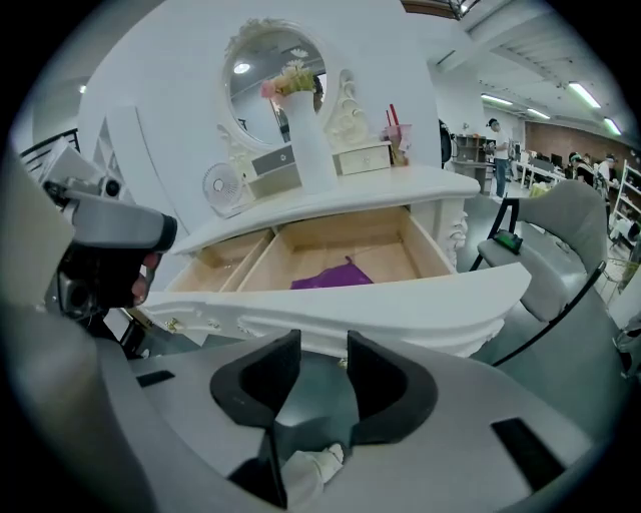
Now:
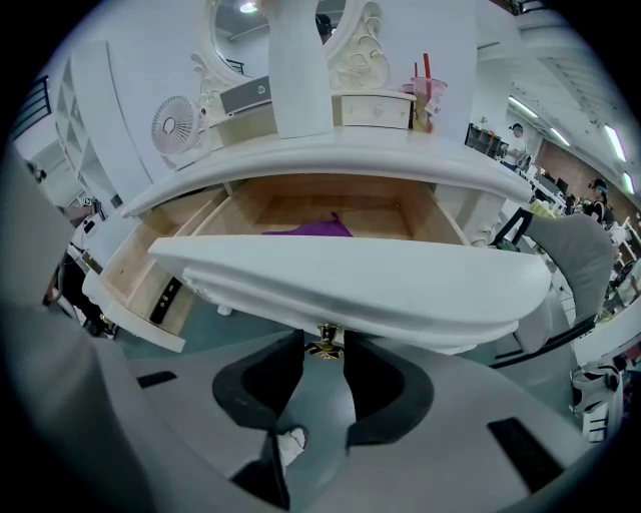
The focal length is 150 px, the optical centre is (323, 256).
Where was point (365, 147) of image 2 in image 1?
[357, 196]
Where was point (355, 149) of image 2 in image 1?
[352, 198]
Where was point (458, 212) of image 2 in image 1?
[433, 219]
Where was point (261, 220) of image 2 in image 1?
[296, 250]
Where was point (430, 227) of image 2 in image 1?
[409, 233]
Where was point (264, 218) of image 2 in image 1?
[298, 249]
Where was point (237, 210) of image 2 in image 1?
[282, 244]
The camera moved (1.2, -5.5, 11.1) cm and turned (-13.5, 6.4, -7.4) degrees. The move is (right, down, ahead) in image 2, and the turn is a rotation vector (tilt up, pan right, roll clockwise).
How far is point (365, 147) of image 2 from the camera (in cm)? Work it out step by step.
Match in image 1: (357, 196)
Lens distortion: too large to triangulate
Depth by eye ≈ 12.8 cm
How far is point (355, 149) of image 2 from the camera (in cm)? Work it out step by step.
Match in image 1: (352, 198)
Lens distortion: too large to triangulate
Depth by eye ≈ 12.9 cm
